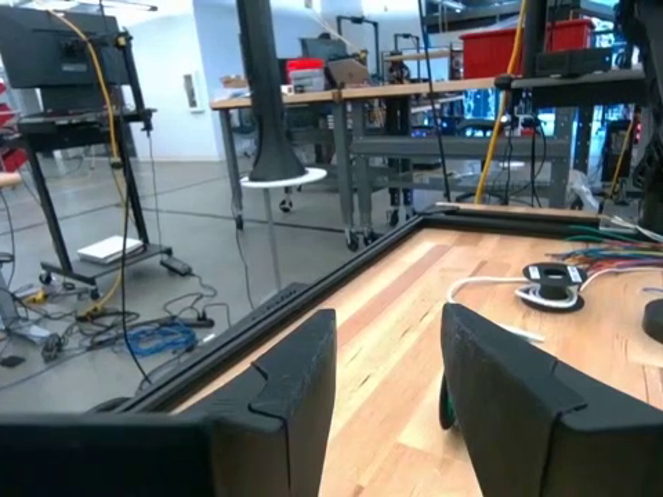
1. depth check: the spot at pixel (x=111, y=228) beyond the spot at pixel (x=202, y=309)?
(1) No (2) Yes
(2) Yes
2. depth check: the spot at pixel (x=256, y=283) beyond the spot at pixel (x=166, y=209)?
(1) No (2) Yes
(1) No
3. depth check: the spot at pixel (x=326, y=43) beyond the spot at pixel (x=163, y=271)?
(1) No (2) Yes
(2) Yes
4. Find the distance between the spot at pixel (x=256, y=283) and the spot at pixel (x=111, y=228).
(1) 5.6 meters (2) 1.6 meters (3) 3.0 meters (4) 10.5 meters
(2) 1.6 meters
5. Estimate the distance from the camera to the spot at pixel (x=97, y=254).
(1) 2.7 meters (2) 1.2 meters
(1) 2.7 meters
